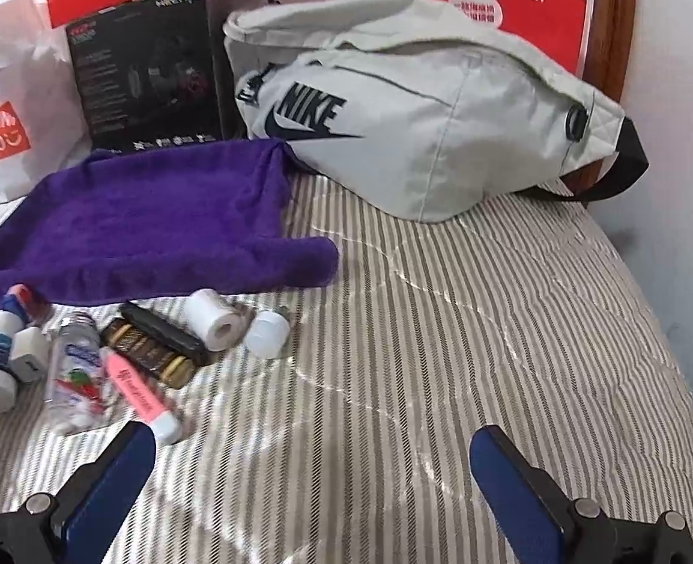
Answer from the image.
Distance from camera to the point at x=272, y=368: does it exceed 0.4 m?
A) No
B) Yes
A) No
